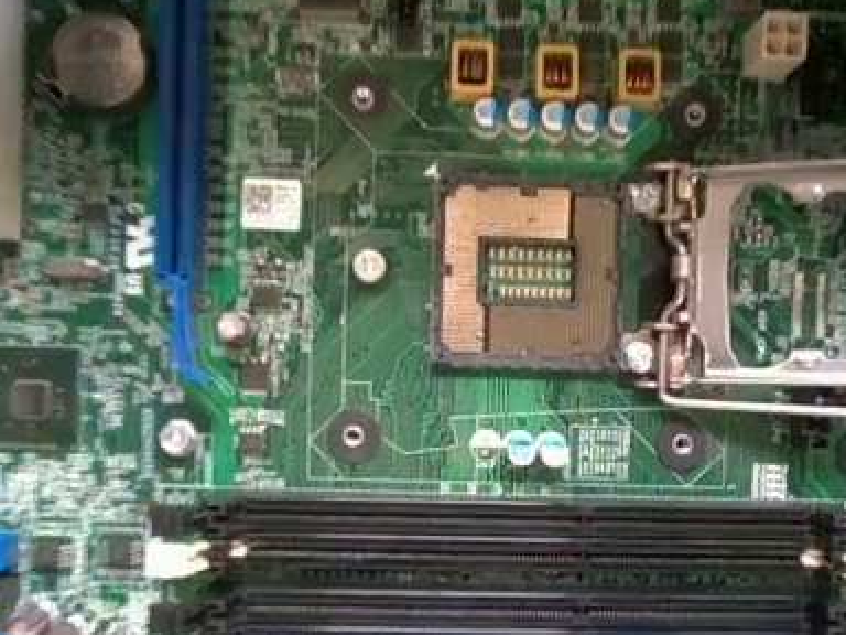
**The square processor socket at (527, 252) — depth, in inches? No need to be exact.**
8 inches.

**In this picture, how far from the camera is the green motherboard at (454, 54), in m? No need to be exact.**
0.19 meters.

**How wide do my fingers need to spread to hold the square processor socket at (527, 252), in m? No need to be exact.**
0.04 meters.

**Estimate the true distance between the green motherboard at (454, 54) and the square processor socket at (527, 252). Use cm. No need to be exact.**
5 centimeters.

